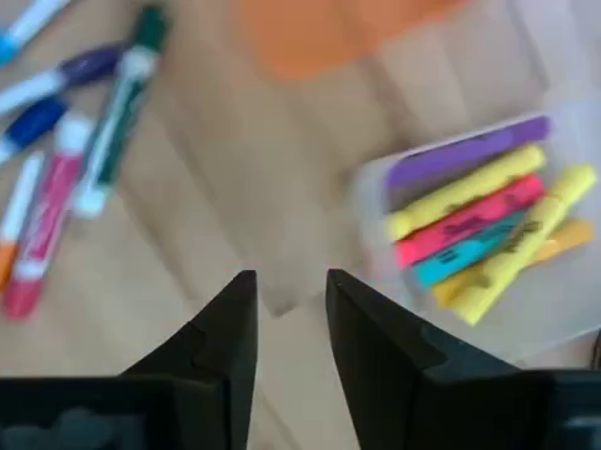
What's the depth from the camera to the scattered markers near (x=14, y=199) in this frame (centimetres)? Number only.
21
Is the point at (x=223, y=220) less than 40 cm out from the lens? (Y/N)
Y
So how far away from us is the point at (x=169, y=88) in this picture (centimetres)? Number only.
23
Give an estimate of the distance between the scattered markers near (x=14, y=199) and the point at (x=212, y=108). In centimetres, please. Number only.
12
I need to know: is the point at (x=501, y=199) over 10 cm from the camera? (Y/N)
Y
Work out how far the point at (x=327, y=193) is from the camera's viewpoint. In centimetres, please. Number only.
26
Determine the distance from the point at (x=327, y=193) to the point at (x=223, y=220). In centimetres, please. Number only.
7
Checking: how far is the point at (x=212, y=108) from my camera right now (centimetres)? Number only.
24
